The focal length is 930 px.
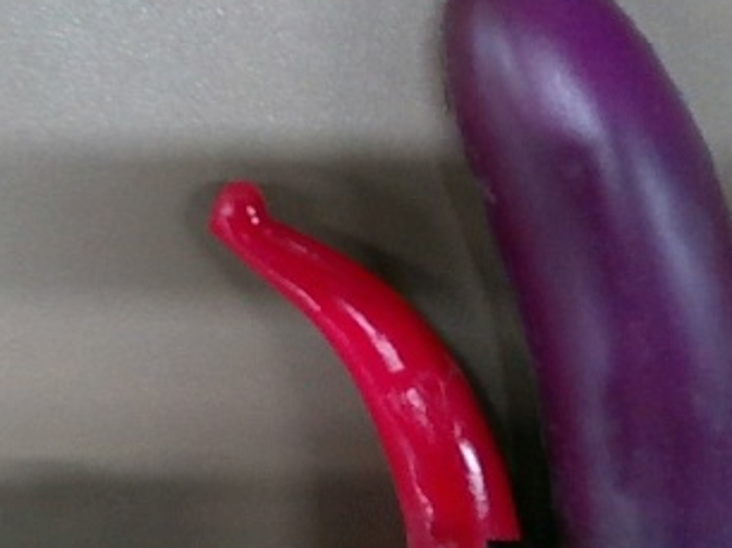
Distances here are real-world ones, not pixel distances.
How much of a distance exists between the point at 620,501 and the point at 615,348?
0.093 ft

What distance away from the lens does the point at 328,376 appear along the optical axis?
193 millimetres

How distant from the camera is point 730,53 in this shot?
191 mm

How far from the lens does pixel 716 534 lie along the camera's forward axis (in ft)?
0.550

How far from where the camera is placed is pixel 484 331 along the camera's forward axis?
0.641ft

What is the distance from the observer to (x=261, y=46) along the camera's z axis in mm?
178

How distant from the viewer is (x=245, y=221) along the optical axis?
0.585ft

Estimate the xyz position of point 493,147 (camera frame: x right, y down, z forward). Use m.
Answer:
(0.021, -0.021, 0.157)

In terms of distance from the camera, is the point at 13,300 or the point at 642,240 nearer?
the point at 642,240

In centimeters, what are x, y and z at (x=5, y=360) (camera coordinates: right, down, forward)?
(-7.3, 1.7, 18.3)

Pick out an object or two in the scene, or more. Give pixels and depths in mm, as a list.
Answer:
- chili [405,424]: 180 mm

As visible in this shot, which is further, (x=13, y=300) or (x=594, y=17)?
(x=13, y=300)

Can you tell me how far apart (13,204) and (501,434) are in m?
0.111

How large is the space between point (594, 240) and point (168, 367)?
8.7 centimetres

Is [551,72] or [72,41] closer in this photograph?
[551,72]

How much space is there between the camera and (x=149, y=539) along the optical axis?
19.5 cm

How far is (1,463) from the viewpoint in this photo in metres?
0.187

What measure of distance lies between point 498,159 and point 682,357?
4.4 centimetres
